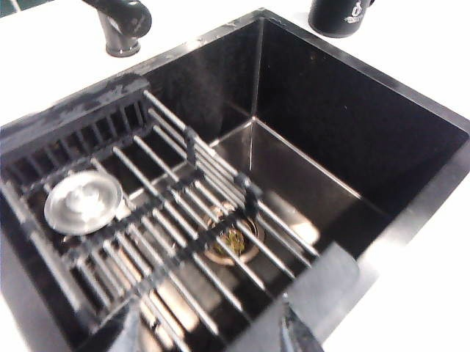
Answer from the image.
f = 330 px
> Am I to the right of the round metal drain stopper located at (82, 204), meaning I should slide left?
Yes
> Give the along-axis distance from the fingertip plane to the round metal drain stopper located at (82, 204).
Approximately 9.9 inches.
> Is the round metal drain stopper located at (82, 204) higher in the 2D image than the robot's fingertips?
Yes.
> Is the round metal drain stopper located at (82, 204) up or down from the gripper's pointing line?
Down.
